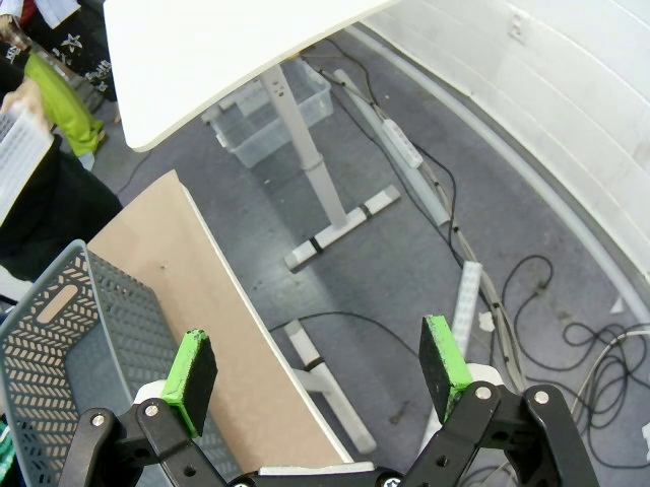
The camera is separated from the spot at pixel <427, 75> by one hundred fifty-five centimetres.
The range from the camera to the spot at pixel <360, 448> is one hundred nine centimetres.
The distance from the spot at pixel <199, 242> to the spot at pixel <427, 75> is one hundred fifty-two centimetres.
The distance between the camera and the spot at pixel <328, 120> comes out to one hundred sixty-three centimetres.
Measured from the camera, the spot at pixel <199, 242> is forty-four centimetres away.
